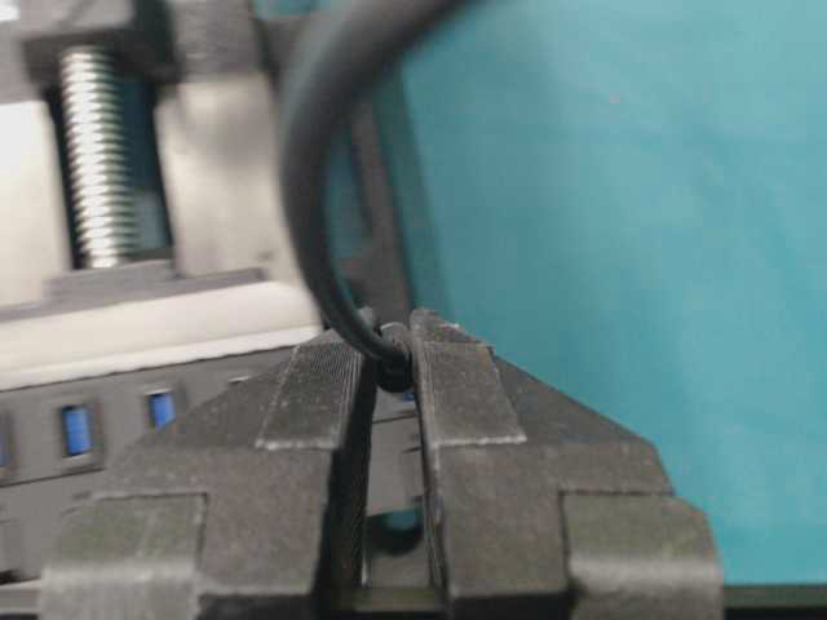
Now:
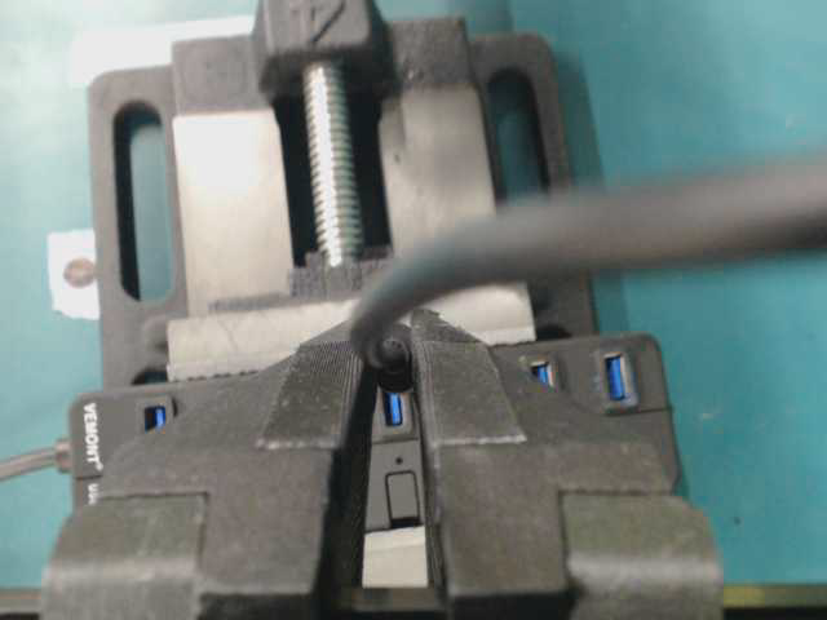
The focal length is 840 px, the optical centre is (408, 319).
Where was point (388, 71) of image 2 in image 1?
[165, 55]
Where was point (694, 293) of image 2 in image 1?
[519, 281]
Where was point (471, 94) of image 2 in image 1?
[261, 78]
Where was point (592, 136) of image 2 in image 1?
[407, 120]
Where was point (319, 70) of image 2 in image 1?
[79, 54]
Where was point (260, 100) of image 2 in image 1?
[26, 91]
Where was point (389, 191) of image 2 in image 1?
[172, 186]
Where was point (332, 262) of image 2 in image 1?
[101, 265]
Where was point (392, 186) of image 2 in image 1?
[174, 180]
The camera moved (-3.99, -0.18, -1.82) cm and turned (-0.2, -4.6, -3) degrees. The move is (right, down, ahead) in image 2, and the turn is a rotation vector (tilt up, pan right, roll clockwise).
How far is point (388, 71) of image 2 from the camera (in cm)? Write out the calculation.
Match in image 1: (165, 55)
Lens distortion: small
With the camera's turn undone = (165, 55) rotated by (0.2, 4.6, 3) degrees = (250, 46)
Disparity in x = 250 - 388 = -138 px
Pixels from centre = 250 - 408 = -158 px
Depth = (focal length * move right - pixels from centre * move ahead) / disparity = (840 * (-3.99) - (-158) * (-1.82)) / (-138) = (-3351.6 - 287.56) / (-138) = -3639.16 / (-138) = 26.4 cm
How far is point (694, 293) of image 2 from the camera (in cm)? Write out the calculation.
Match in image 1: (519, 281)
Lens distortion: small
With the camera's turn undone = (519, 281) rotated by (0.2, 4.6, 3) degrees = (590, 285)
Disparity in x = 590 - 694 = -104 px
Pixels from centre = 590 - 408 = 182 px
Depth = (focal length * move right - pixels from centre * move ahead) / disparity = (840 * (-3.99) - 182 * (-1.82)) / (-104) = (-3351.6 - (-331.24)) / (-104) = -3020.36 / (-104) = 29.0 cm
